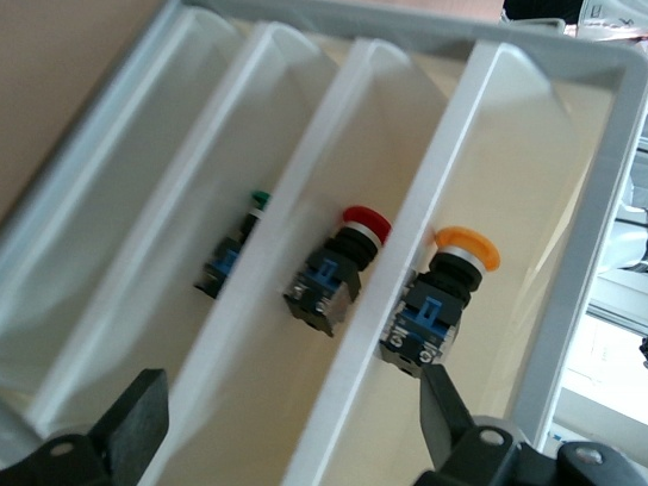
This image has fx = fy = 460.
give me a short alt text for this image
black gripper fingers above a divided white bin holding a few colourful push buttons.

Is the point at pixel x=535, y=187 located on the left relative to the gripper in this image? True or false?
false

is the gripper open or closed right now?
it's open, with a wide gap between its two black fingers.

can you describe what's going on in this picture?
a gripper is held over a pale bin split into long slots by dividers. three push buttons with green, red and orange caps sit in separate slots, and the slot at the far left looks empty. some white and grey clutter is visible off to the right.

